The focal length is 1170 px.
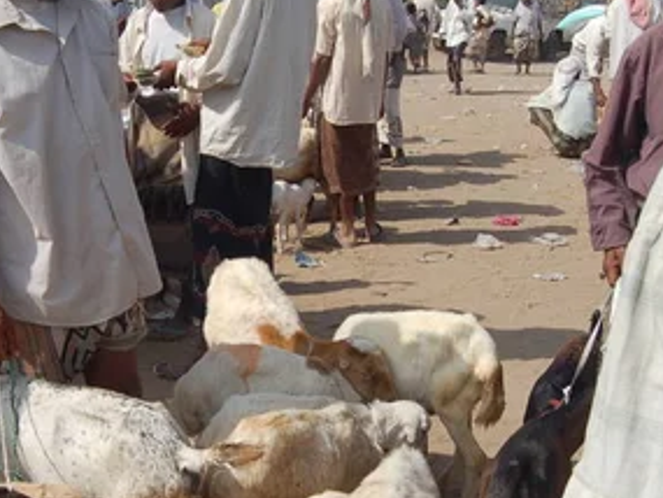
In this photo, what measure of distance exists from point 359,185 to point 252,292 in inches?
176

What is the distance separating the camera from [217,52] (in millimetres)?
6625

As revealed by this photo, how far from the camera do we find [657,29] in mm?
4311

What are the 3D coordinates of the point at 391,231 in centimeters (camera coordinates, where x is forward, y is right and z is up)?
(1094, 55, 16)

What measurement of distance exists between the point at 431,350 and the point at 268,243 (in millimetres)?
1952

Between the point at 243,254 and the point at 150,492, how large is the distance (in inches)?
123

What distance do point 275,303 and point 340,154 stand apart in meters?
4.41

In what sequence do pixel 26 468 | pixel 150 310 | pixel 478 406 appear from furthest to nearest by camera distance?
pixel 150 310 > pixel 478 406 > pixel 26 468

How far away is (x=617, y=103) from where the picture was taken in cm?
439

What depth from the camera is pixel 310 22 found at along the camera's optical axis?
22.3 feet

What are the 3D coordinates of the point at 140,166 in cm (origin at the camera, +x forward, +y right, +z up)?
(834, -137, 59)

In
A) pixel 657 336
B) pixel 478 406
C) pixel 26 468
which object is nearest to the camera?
pixel 657 336

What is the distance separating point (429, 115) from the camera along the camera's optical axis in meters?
19.7

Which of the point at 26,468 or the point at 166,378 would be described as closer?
the point at 26,468

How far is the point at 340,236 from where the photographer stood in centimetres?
1034

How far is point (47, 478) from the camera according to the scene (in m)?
3.98

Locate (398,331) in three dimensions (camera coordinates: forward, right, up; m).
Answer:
(5.40, 0.31, -0.38)

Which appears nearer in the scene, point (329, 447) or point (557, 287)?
point (329, 447)

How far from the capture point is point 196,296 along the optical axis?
7.36 m

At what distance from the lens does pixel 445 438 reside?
607 cm

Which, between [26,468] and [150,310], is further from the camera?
[150,310]

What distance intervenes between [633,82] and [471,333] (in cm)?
151

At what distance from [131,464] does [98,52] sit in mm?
1429
